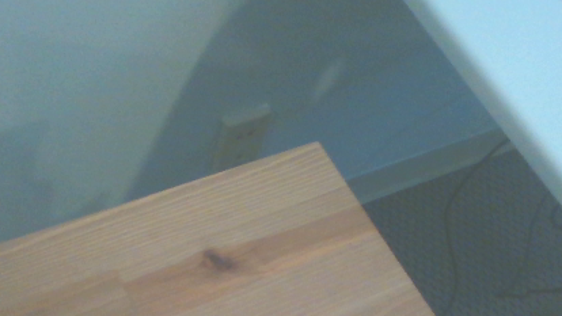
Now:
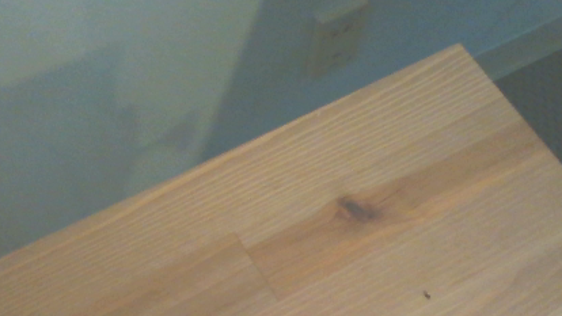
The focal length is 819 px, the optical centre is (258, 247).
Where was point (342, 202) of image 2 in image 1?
[207, 254]
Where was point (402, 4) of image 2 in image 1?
[302, 117]
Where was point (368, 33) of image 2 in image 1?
[272, 138]
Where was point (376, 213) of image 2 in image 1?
[234, 265]
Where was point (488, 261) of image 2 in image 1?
[316, 311]
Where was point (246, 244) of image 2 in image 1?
[120, 280]
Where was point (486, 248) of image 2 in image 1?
[316, 301]
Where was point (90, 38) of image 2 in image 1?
[16, 114]
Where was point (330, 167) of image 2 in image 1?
[198, 226]
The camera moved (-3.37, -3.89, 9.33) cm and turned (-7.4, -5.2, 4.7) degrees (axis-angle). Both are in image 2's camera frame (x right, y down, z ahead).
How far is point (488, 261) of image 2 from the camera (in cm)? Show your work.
In image 1: (316, 311)
Lens distortion: small
With the camera's turn undone = (316, 311) rotated by (7.4, 5.2, -4.7) degrees = (392, 197)
Disparity in x = 392 - 488 = -96 px
Pixels from centre = 392 - 258 = 134 px
Depth = (focal length * move right - pixels from centre * move ahead) / disparity = (819 * (-3.37) - 134 * 9.33) / (-96) = (-2760.03 - 1250.22) / (-96) = -4010.25 / (-96) = 41.8 cm
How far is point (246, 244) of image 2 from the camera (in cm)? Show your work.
In image 1: (120, 280)
Lens distortion: small
With the camera's turn undone = (120, 280) rotated by (7.4, 5.2, -4.7) degrees = (194, 182)
Disparity in y = 182 - 244 = -62 px
Pixels from centre = 182 - 247 = -65 px
Depth = (focal length * move down - pixels from centre * move ahead) / disparity = (819 * (-3.89) - (-65) * 9.33) / (-62) = (-3185.91 - (-606.45)) / (-62) = -2579.46 / (-62) = 41.6 cm
